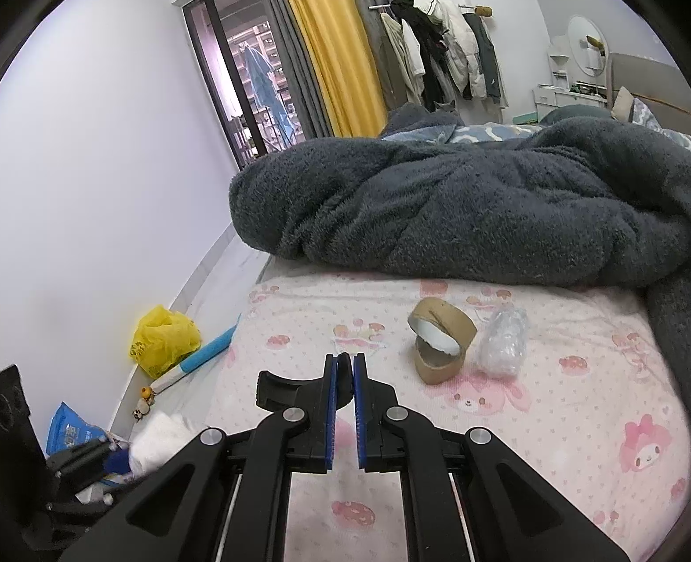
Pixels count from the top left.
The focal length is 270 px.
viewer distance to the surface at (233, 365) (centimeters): 26.8
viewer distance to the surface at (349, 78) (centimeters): 149.5
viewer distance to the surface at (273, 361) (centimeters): 25.0
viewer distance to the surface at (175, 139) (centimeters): 132.3
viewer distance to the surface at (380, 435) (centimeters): 7.0
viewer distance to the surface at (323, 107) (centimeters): 160.7
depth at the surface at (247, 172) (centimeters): 31.1
